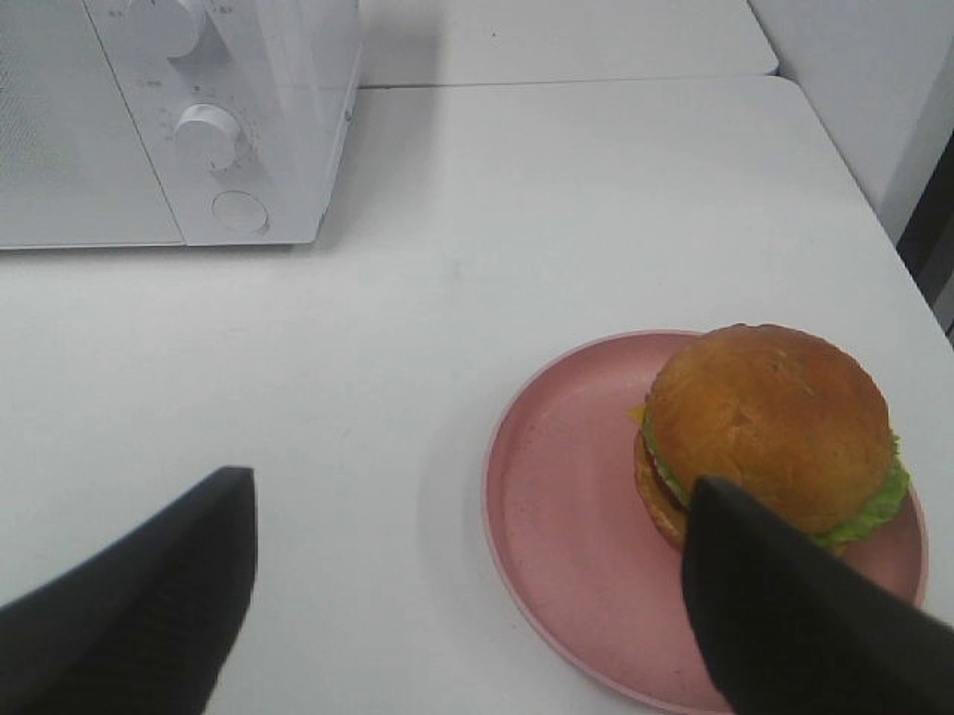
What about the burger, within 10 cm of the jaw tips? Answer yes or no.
no
